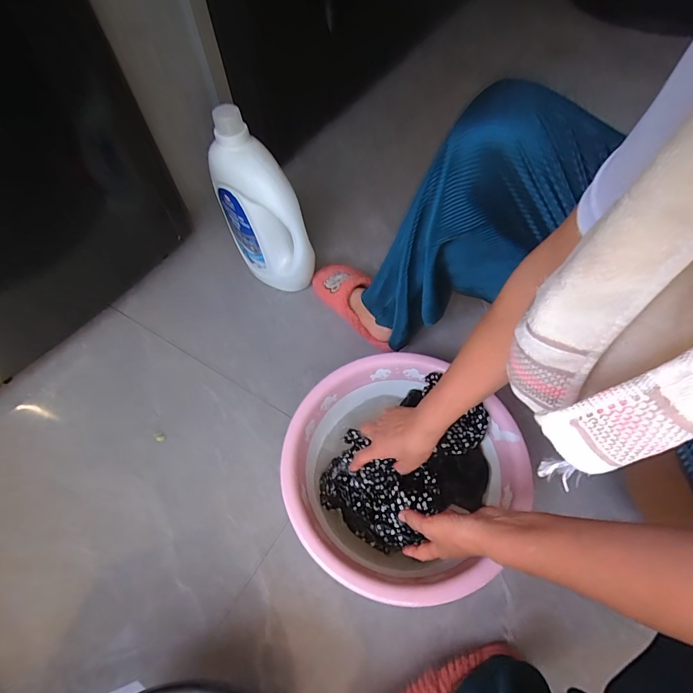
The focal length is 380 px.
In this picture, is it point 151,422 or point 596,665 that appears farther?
point 151,422

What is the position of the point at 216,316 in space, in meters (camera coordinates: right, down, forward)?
(-0.285, -0.066, 0.846)

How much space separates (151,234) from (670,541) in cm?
122.6

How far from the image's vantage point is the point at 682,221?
155 millimetres

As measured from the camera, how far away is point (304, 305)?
2.948ft

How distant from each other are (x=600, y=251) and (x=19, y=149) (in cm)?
109.5

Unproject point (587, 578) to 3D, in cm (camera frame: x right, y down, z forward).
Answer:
(19.2, 18.5, 30.7)

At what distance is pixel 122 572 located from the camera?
0.61m

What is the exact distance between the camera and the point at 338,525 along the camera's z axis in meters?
0.60

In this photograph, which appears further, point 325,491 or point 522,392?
point 325,491

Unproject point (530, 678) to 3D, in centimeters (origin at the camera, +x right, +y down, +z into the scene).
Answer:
(21.4, 38.6, 44.7)

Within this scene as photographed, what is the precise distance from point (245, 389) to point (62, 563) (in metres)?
0.40

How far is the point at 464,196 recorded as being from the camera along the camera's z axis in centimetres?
47.5

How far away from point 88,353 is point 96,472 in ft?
0.91

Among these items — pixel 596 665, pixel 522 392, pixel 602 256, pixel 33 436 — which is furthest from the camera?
pixel 33 436

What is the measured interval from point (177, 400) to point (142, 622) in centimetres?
36.5

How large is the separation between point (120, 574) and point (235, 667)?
230mm

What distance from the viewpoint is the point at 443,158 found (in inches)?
18.43

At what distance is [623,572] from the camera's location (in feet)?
0.94

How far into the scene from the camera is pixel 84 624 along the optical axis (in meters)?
0.56

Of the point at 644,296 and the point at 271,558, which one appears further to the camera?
the point at 271,558

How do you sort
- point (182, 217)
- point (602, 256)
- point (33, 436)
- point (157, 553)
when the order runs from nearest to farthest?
point (602, 256) < point (157, 553) < point (33, 436) < point (182, 217)

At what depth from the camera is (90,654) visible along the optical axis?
537mm
